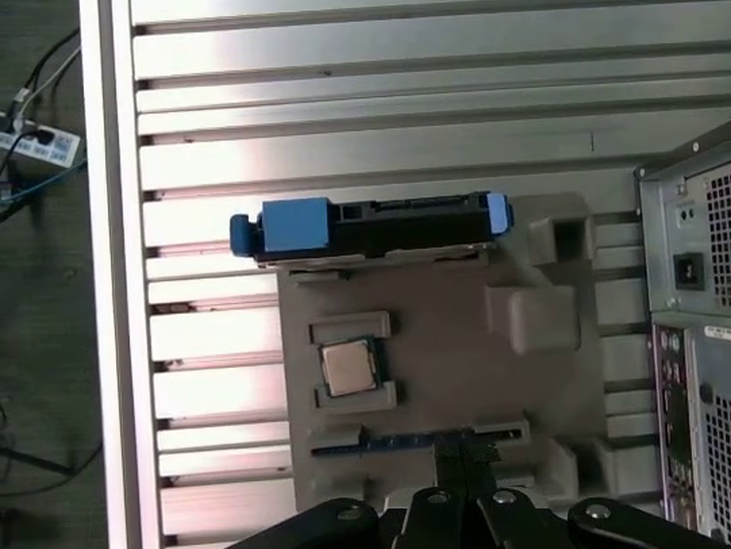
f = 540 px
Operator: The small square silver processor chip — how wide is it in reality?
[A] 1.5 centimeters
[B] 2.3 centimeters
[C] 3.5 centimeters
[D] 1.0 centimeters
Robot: C
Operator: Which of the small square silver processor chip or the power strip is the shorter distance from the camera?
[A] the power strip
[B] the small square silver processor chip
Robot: B
